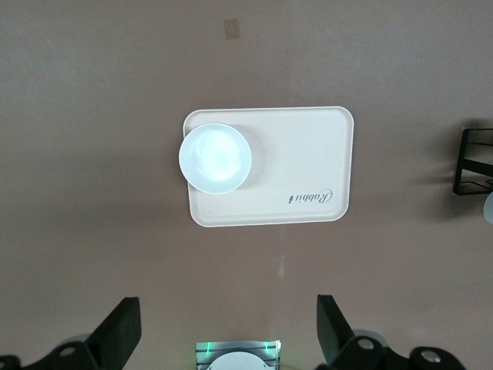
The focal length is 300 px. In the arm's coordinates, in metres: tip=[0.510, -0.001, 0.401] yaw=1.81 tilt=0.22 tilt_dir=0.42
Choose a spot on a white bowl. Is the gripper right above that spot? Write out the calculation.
White bowl: pixel (214, 150)
Going straight down, the gripper lands at: (233, 158)
Offset right in the image: about -0.033 m
Offset up in the image: about 0.015 m
Image right, in the arm's axes = (cos(yaw), sin(yaw)) = (cos(1.81), sin(1.81)) = (-0.237, 0.972)
Image up, in the arm's axes = (-sin(yaw), cos(yaw)) = (-0.972, -0.237)
Move = offset right * image right + offset up * image up = -0.033 * (-0.237, 0.972) + 0.015 * (-0.972, -0.237) = (-0.007, -0.036) m
Target = tip + move = (0.510, -0.001) + (-0.007, -0.036) = (0.503, -0.037) m
Length of the move = sqrt((-0.007)^2 + (-0.036)^2) = 0.037 m
Lined up (within 0.02 m)? 0.037 >= 0.02, so no
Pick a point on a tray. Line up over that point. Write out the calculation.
Tray: pixel (296, 183)
Going straight down, the gripper lands at: (233, 158)
Offset right in the image: about 0.118 m
Offset up in the image: about -0.056 m
Image right, in the arm's axes = (cos(yaw), sin(yaw)) = (cos(1.81), sin(1.81)) = (-0.237, 0.972)
Image up, in the arm's axes = (-sin(yaw), cos(yaw)) = (-0.972, -0.237)
Move = offset right * image right + offset up * image up = 0.118 * (-0.237, 0.972) + (-0.056) * (-0.972, -0.237) = (0.026, 0.128) m
Target = tip + move = (0.510, -0.001) + (0.026, 0.128) = (0.536, 0.127) m
Length of the move = sqrt(0.026^2 + 0.128^2) = 0.131 m
Already lined up (within 0.02 m)? 0.131 >= 0.02, so no
